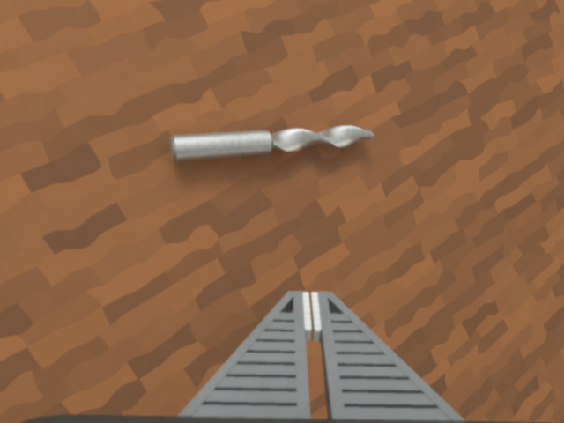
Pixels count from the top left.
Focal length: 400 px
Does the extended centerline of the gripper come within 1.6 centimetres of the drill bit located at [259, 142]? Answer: Nope
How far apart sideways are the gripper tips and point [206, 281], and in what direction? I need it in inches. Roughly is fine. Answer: Estimate: 2 inches to the left.
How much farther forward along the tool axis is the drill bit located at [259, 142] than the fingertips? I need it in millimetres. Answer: The drill bit located at [259, 142] is 89 millimetres ahead.
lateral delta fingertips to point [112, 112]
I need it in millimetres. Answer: From here, 87 millimetres to the left.
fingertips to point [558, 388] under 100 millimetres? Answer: Nope
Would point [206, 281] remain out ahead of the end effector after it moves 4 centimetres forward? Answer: Yep
